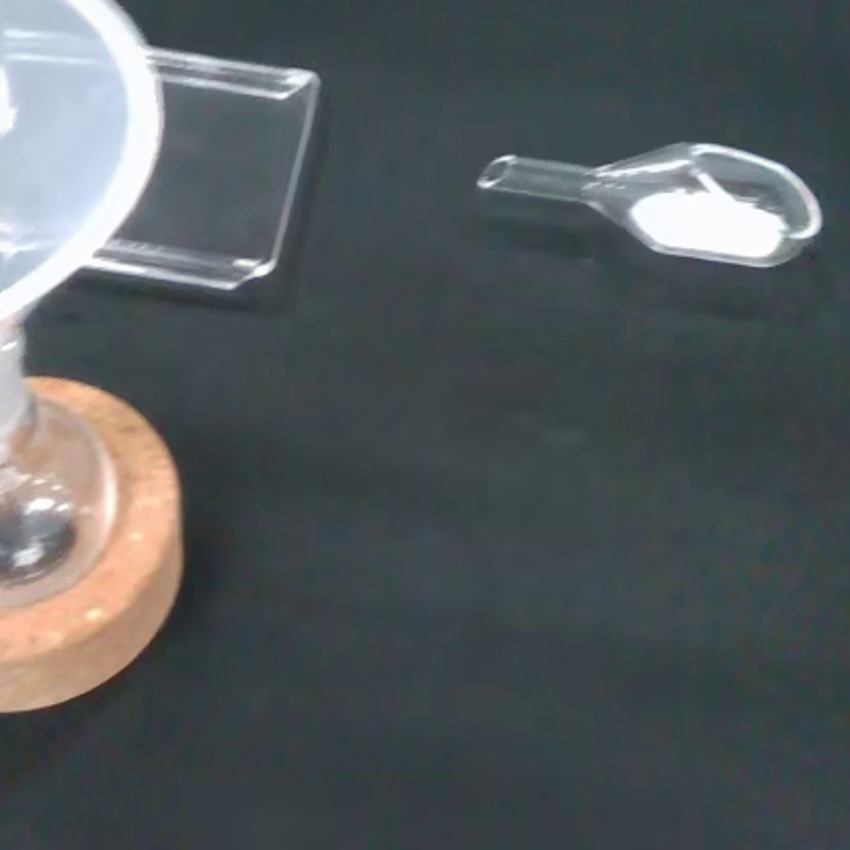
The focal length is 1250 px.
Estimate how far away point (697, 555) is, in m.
0.341
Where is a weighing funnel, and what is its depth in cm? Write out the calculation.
Location: (701, 206)
Edges: (483, 170), (822, 219)
Size in pixels = sqrt((822 - 483)^2 + (219 - 170)^2) = 343 px
Physical size: about 10.9 cm
Distance = focal length * physical size / size in pixels = 1250 * 10.9 / 343 = 39.7 cm
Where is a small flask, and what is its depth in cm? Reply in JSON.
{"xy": [5, 504], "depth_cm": 28.4}
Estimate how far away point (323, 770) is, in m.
0.299
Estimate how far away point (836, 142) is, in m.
0.447
